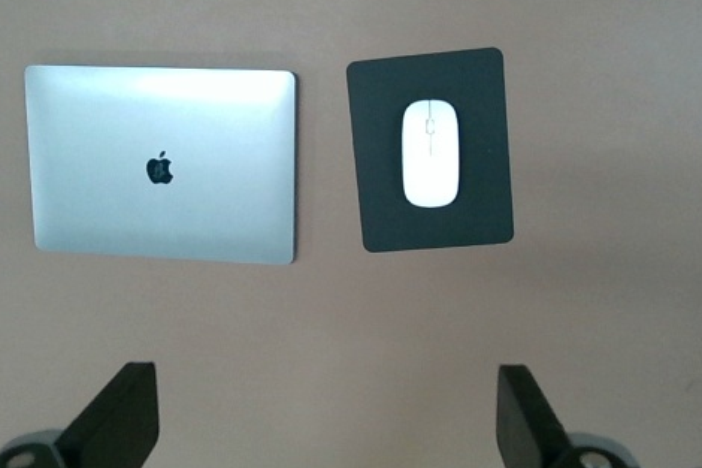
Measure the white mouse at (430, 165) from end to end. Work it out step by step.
Physical size ≈ 11.3 cm
Endpoints: (430, 99), (430, 207)
Size in the image = 207 − 99 = 108 px
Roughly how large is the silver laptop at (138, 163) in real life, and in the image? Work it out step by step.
Physical size ≈ 30.4 cm
Endpoints: (30, 161), (294, 167)
Size in the image = √((294 − 30)² + (167 − 161)²) = 264 px
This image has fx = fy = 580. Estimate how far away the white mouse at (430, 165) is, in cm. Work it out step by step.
Depth = focal length × physical size ÷ size in the image = 580 × 11.3 ÷ 108 = 60.7 cm
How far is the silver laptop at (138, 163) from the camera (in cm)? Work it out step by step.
Depth = focal length × physical size ÷ size in the image = 580 × 30.4 ÷ 264 = 66.8 cm
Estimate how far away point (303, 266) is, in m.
0.651
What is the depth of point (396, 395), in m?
0.665
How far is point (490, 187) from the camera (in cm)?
62.1
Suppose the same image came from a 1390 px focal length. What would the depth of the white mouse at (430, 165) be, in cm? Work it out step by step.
Depth = focal length × physical size ÷ size in the image = 1390 × 11.3 ÷ 108 = 145.4 cm
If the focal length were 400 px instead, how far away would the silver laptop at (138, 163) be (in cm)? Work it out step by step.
Depth = focal length × physical size ÷ size in the image = 400 × 30.4 ÷ 264 = 46.1 cm
